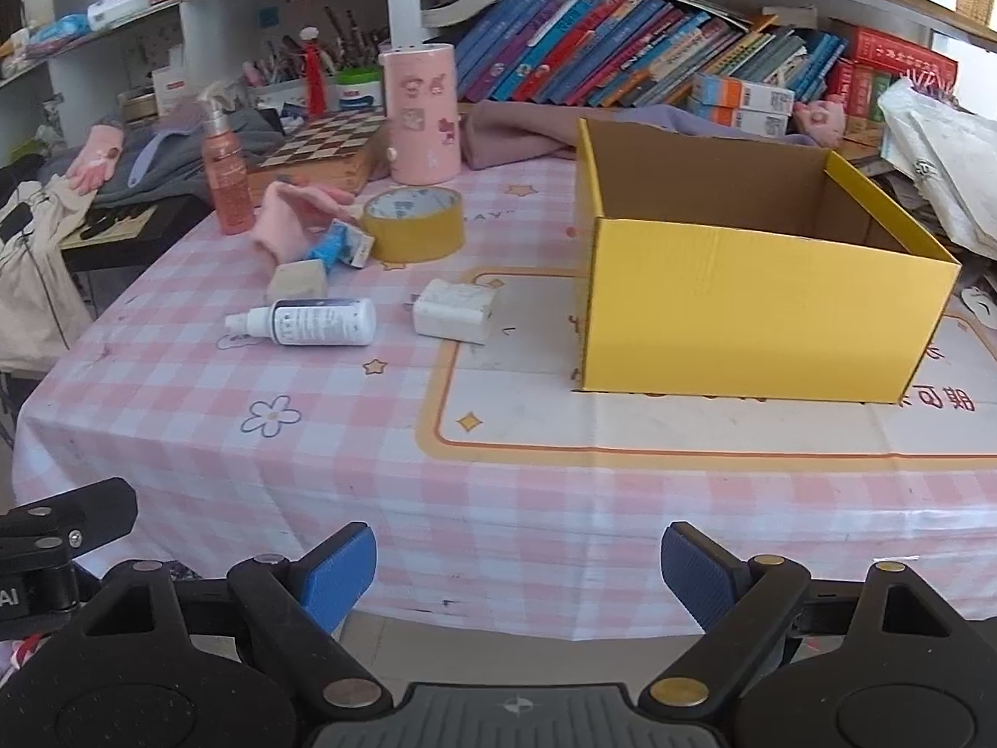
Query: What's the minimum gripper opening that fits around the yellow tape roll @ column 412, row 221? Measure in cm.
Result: 8.9
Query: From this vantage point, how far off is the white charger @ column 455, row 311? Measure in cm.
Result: 37.2
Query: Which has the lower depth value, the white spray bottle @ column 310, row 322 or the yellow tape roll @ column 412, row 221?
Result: white spray bottle
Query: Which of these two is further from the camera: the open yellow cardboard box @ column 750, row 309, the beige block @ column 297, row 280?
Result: beige block
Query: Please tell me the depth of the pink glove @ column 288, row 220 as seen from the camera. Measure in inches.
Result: 17.4
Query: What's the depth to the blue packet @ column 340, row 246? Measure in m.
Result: 0.453
